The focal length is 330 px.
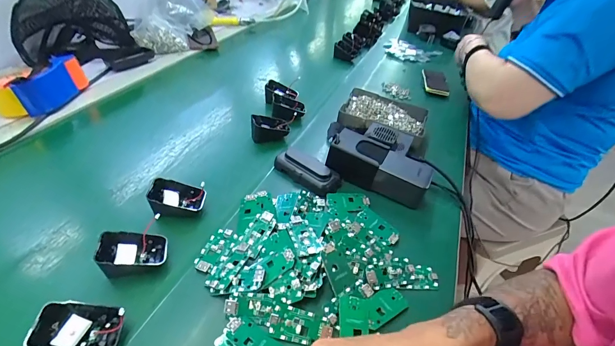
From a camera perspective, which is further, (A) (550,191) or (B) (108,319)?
(A) (550,191)

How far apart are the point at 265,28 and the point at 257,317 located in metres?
0.994

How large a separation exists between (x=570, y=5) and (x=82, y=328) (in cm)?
83.6

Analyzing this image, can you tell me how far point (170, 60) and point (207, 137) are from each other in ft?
1.347

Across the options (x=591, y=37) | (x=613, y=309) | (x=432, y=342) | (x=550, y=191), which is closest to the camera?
(x=432, y=342)

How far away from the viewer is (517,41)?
657 mm

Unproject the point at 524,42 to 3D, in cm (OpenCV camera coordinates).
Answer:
(41.5, -24.9, 62.4)

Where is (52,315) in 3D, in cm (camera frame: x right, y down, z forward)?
(-23.2, 13.0, 29.7)

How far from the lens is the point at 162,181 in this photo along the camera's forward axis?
0.441m

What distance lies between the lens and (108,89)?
73.0 centimetres

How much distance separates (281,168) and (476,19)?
4.063 ft

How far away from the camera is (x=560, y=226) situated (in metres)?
0.833

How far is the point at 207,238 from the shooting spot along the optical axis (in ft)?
1.350

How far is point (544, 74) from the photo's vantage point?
57.1cm

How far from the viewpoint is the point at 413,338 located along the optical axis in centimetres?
25.1

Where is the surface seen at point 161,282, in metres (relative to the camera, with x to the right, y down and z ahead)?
(-0.165, 0.124, 0.370)

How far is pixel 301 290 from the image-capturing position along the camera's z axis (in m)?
0.354

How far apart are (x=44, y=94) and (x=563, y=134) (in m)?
0.999

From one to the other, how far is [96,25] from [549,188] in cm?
113.0

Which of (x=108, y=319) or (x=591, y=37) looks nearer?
(x=108, y=319)

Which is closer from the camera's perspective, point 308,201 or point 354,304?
point 354,304

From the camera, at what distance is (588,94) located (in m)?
0.576

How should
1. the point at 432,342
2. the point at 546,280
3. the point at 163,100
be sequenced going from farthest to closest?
the point at 163,100, the point at 546,280, the point at 432,342
